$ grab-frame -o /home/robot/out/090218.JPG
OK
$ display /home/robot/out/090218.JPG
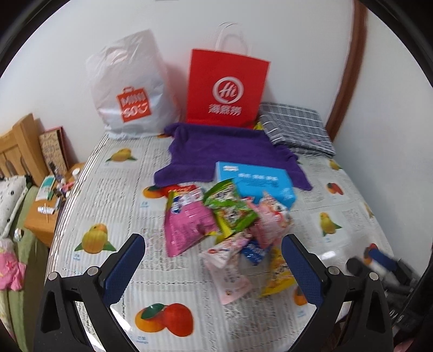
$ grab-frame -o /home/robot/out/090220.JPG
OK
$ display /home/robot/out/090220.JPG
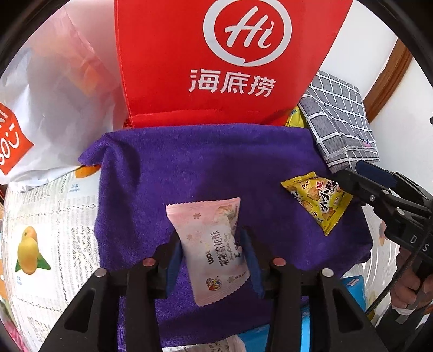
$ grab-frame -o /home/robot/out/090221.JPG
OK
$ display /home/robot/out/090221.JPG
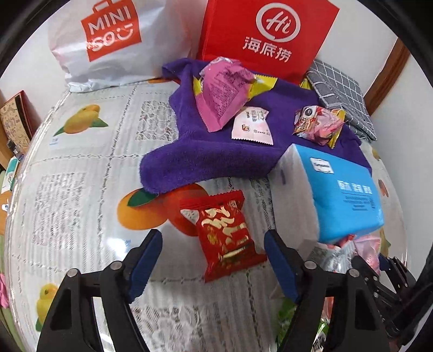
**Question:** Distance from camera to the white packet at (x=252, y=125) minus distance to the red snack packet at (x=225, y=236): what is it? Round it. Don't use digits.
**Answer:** seven centimetres

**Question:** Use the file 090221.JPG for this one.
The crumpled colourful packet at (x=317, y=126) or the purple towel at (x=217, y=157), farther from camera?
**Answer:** the crumpled colourful packet

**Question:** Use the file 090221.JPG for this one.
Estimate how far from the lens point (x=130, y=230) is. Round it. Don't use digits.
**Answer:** twelve centimetres

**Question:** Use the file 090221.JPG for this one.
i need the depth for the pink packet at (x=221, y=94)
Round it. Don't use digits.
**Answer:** seventeen centimetres

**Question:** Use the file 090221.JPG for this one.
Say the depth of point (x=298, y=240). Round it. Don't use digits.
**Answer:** twelve centimetres

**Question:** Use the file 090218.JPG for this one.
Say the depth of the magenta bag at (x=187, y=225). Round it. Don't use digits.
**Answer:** twenty-three centimetres

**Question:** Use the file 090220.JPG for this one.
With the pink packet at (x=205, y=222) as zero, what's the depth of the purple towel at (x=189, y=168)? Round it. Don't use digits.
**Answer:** nine centimetres

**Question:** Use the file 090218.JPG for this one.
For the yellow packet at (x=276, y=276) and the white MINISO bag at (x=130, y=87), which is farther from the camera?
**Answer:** the white MINISO bag

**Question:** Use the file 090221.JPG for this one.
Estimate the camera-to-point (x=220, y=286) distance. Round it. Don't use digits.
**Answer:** twelve centimetres

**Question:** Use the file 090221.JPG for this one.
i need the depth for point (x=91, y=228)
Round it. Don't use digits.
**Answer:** eleven centimetres

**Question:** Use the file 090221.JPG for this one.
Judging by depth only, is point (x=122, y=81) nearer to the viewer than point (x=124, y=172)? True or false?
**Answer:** false

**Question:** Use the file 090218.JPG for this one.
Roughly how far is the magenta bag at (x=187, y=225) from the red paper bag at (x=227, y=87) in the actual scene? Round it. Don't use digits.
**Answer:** thirty-nine centimetres

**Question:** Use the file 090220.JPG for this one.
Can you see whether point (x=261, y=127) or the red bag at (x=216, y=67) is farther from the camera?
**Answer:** point (x=261, y=127)

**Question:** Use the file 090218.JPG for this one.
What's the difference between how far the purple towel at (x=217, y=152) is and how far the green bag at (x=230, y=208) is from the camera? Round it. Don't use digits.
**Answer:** twenty-two centimetres

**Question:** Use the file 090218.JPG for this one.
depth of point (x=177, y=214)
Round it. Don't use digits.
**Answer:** twenty-four centimetres

